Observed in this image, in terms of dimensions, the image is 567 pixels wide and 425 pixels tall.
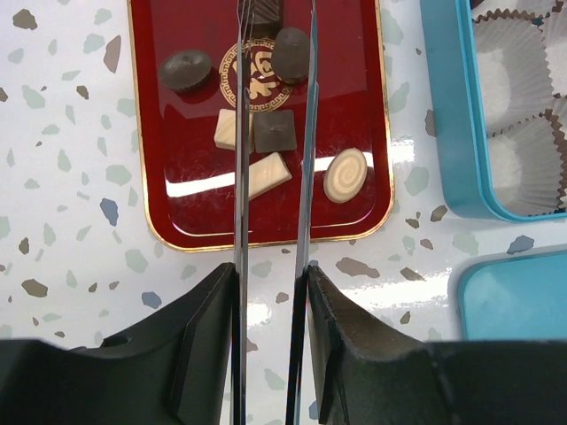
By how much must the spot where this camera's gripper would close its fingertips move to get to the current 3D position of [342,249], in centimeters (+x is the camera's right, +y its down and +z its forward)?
(4.6, 0.0, 9.9)

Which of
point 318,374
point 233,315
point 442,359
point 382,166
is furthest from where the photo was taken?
point 382,166

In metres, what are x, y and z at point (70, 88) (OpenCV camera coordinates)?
(-0.165, -0.096, 0.257)

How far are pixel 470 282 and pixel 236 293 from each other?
179 millimetres

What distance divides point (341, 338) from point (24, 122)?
0.30m

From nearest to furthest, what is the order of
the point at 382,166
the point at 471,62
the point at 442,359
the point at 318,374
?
the point at 442,359
the point at 318,374
the point at 471,62
the point at 382,166

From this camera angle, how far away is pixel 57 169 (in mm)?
259

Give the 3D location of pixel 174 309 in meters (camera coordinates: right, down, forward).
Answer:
(-0.031, 0.026, 0.094)

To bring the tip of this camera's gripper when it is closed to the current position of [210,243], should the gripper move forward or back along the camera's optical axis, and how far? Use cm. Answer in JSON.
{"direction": "forward", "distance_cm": 9.0}

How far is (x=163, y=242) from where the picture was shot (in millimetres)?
233

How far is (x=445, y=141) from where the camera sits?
0.23 meters

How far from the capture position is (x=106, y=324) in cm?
25.9

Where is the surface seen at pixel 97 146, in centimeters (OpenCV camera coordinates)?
(-14.4, -5.2, 25.6)

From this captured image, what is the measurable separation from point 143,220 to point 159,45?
0.13 m

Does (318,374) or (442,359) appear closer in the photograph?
(442,359)

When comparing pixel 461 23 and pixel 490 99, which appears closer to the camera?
pixel 461 23

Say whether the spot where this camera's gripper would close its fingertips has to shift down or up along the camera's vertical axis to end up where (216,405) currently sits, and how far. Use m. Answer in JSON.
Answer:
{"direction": "down", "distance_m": 0.032}

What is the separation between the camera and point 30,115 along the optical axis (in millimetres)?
259

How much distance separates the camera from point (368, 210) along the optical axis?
0.24 metres

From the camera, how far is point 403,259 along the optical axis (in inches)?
9.61

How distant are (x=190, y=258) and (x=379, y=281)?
138 millimetres

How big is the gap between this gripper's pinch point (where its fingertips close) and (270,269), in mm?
103

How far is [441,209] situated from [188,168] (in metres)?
0.18

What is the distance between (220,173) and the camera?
24.9 centimetres

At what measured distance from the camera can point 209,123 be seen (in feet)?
0.82

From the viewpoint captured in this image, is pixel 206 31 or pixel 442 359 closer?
pixel 442 359

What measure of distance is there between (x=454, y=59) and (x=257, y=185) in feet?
0.46
